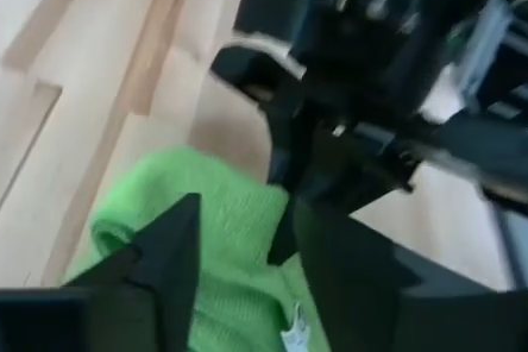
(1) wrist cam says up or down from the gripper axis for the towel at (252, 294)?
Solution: Nudge it down.
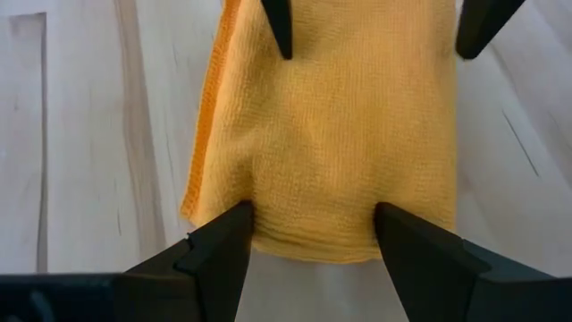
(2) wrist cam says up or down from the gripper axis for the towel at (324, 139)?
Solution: Nudge it up.
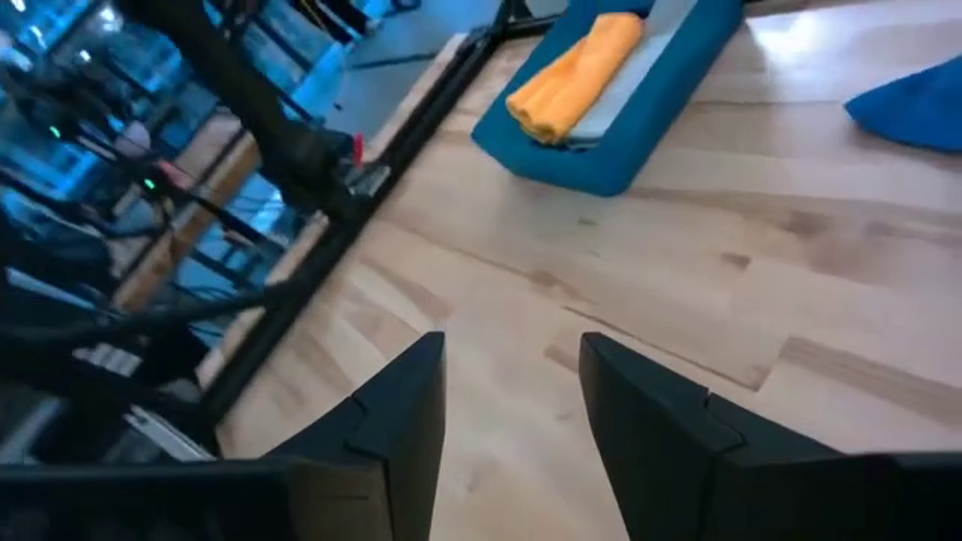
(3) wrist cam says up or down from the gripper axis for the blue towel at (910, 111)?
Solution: Nudge it up.
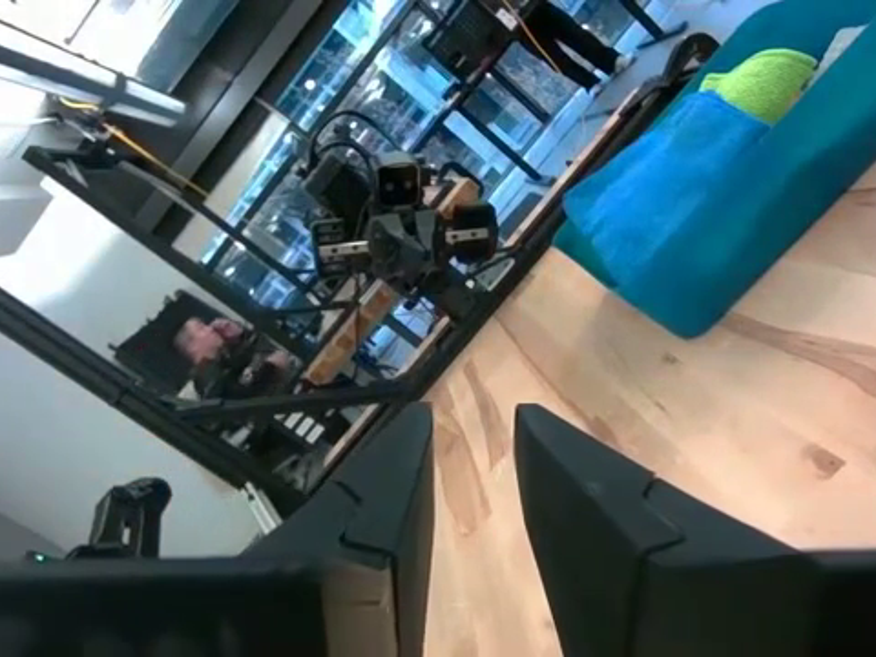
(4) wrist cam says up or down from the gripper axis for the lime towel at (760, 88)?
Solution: Nudge it up.
